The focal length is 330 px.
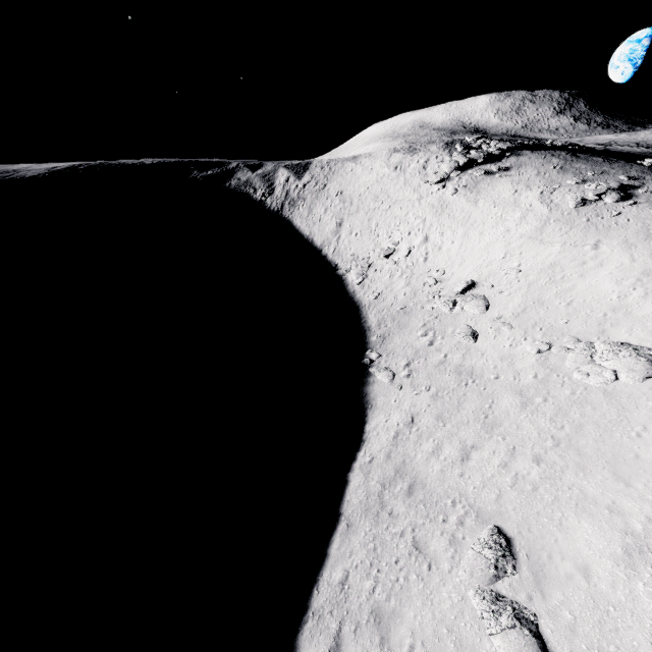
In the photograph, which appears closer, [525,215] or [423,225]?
[525,215]

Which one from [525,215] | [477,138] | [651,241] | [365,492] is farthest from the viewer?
[477,138]

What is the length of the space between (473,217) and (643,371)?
19808mm

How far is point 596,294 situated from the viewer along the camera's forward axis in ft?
58.3

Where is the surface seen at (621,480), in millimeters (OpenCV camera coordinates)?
(8624, 4498, 9500)

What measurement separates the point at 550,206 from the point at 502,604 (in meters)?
27.9

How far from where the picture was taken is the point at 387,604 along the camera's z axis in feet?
27.1

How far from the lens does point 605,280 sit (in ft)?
60.1

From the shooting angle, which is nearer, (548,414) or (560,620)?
(560,620)

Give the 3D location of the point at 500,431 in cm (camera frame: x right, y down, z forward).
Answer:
(686, 414, 1280)

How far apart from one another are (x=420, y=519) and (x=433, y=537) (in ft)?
2.41

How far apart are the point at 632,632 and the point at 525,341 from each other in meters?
12.6

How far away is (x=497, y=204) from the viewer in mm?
28516

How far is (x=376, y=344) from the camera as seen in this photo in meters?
21.9

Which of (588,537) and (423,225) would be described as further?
(423,225)

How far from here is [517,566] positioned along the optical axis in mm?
8328

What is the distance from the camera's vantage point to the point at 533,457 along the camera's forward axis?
36.8ft

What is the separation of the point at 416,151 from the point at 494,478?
3933 centimetres

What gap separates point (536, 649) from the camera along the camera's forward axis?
22.0 ft

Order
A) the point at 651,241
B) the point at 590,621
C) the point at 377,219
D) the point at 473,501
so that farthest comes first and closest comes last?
1. the point at 377,219
2. the point at 651,241
3. the point at 473,501
4. the point at 590,621

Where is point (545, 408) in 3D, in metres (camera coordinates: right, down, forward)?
(8.72, 3.26, 12.95)

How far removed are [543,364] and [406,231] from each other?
19.1m

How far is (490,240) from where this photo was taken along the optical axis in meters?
25.9
